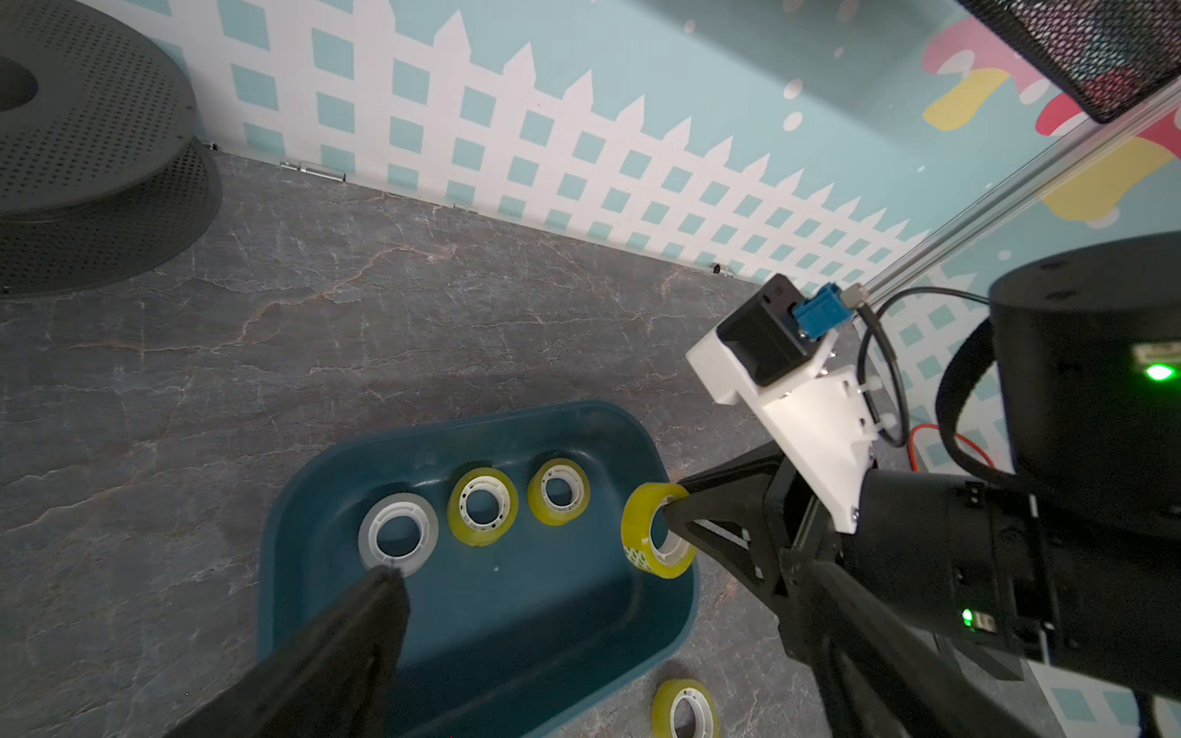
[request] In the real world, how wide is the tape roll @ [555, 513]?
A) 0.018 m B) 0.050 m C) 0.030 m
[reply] B
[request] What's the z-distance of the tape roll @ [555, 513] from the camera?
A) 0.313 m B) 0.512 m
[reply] A
